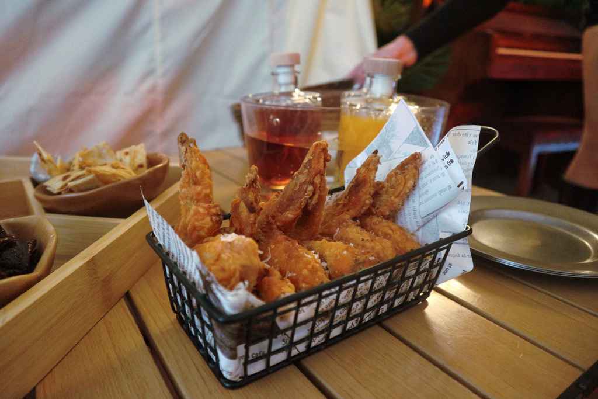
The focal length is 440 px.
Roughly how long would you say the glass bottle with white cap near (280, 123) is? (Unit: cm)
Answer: 16.6 cm
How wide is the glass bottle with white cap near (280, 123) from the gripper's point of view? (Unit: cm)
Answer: 9.3 cm
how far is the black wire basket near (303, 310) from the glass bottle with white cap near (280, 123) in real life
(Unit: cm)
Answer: 29.2 cm
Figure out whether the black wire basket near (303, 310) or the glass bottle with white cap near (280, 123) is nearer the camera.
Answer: The black wire basket
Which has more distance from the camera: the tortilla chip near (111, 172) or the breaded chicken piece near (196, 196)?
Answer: The tortilla chip
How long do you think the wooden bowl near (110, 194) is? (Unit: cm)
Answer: 11.8 cm
